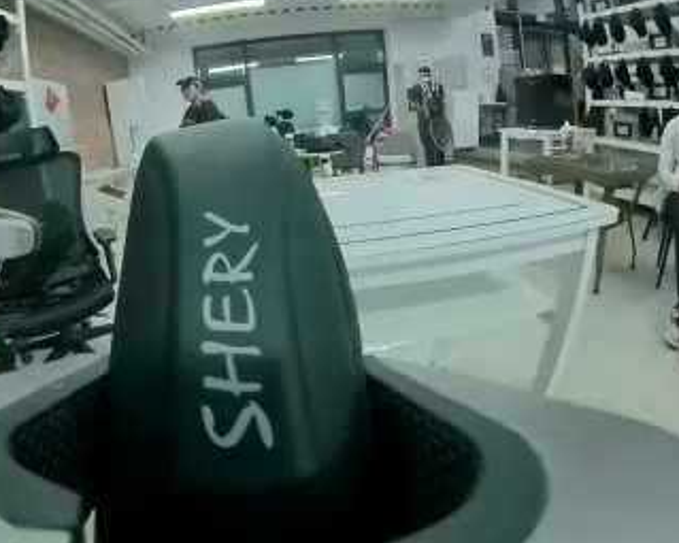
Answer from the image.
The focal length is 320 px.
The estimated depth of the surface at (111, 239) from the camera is 1.1 m.
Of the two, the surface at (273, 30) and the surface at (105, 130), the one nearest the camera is the surface at (105, 130).
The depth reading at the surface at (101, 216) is 2.3 m.
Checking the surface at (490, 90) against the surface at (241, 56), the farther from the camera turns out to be the surface at (490, 90).
